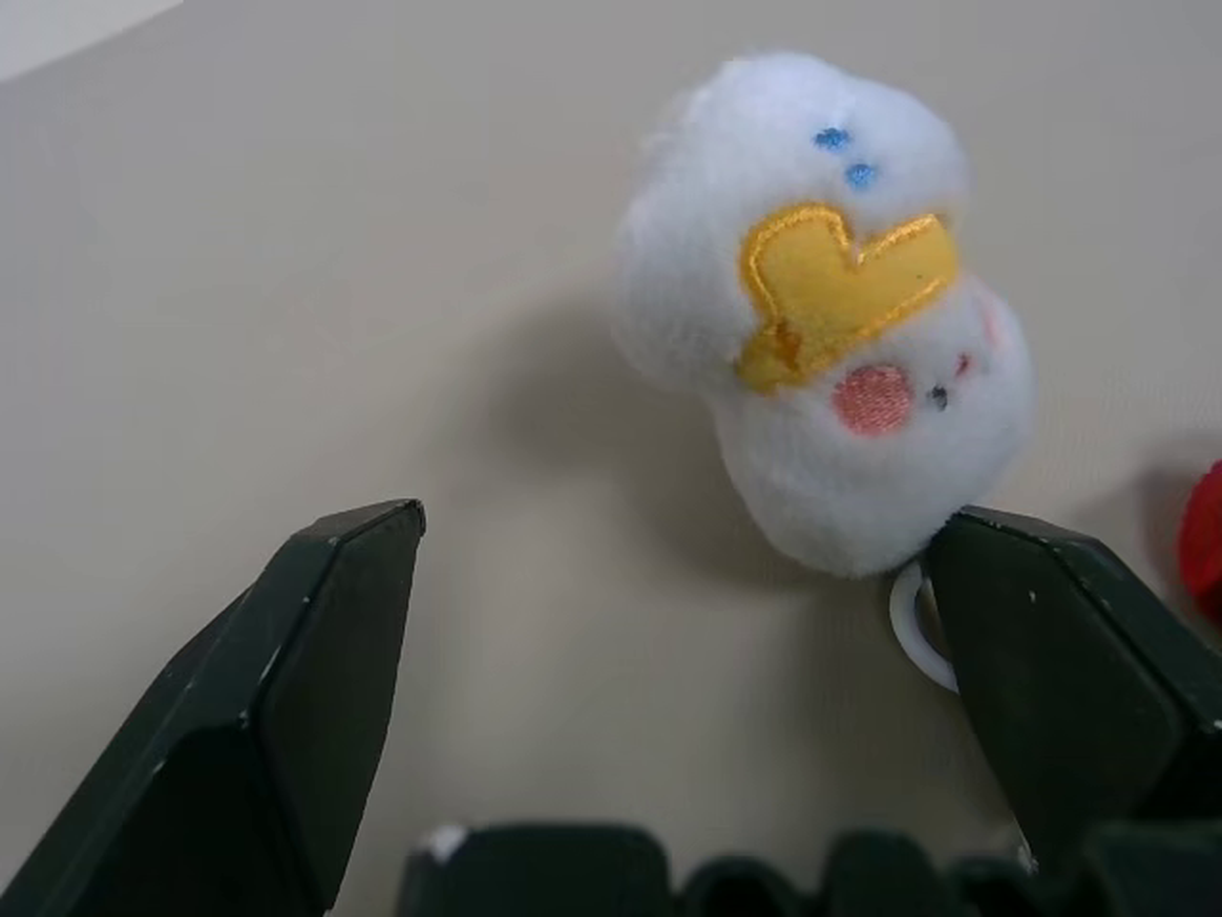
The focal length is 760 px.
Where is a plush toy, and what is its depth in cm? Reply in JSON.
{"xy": [831, 306], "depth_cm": 8.4}
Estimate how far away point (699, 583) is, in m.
0.108
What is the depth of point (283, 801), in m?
0.061
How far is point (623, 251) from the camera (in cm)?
9.3
